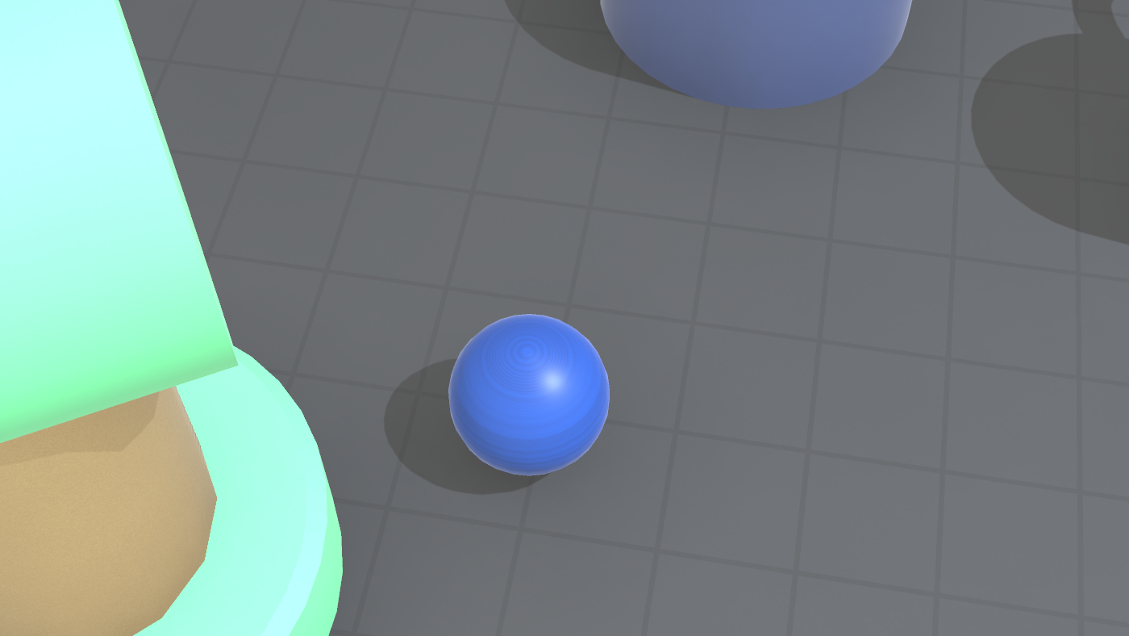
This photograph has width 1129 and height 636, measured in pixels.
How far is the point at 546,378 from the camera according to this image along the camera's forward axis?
1.190ft

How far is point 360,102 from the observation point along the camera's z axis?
46.2 cm

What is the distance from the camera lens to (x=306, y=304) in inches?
16.59

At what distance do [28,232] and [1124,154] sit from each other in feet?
1.096

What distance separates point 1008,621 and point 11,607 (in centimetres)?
22.5

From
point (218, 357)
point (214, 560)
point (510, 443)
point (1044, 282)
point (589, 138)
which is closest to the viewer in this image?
point (218, 357)

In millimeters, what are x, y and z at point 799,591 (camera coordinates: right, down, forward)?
(57, 66, 373)

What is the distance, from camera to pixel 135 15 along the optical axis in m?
0.483

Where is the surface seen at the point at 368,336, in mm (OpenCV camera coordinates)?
(-53, 5, 415)

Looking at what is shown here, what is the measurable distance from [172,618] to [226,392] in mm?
57

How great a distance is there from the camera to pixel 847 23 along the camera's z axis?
0.436m

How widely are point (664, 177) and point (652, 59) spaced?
0.040 meters

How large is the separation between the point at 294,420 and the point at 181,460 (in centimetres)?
4.6

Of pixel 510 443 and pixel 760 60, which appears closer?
pixel 510 443

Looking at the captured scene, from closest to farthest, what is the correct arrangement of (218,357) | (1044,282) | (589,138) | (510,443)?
(218,357) → (510,443) → (1044,282) → (589,138)

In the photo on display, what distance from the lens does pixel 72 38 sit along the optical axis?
0.215 meters

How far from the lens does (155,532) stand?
1.032ft

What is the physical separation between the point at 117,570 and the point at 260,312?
0.402 feet

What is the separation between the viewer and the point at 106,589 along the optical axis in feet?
1.024

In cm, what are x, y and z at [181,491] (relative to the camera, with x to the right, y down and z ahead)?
(-8.0, 3.6, 32.0)

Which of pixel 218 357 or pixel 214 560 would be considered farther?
pixel 214 560

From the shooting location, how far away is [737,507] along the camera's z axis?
386mm
